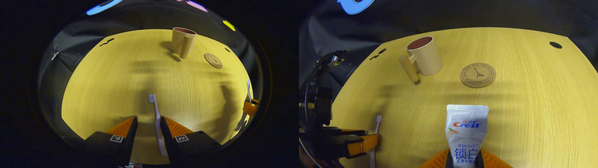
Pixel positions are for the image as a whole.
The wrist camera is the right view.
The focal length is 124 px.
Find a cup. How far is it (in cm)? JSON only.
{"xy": [424, 56], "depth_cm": 28.5}
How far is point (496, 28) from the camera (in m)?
0.455
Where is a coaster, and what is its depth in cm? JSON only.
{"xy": [478, 75], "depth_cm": 31.0}
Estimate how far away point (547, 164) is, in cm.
15.7
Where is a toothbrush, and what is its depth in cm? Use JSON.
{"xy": [373, 163], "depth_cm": 20.7}
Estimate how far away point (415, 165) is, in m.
0.199
